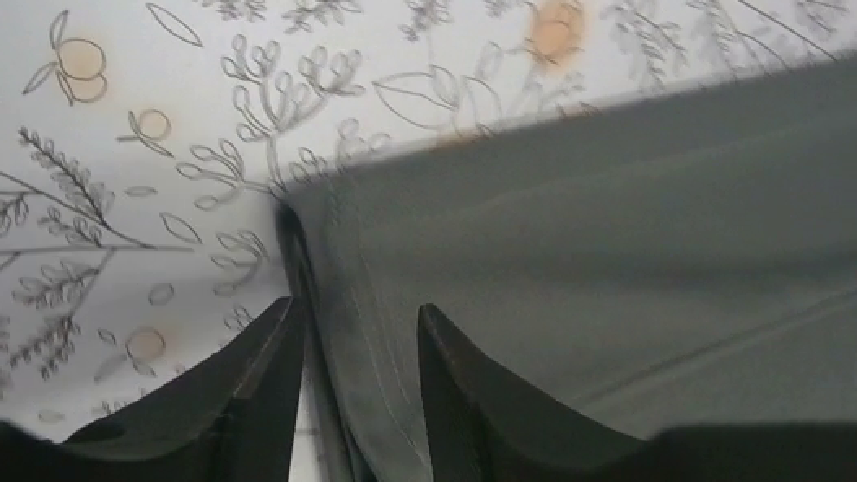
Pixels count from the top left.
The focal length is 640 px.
Sideways move to line up with the grey cloth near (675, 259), please.

11.3 centimeters to the right

From the fingertips, how far forward (along the gripper axis) is the grey cloth?

5.7 centimeters

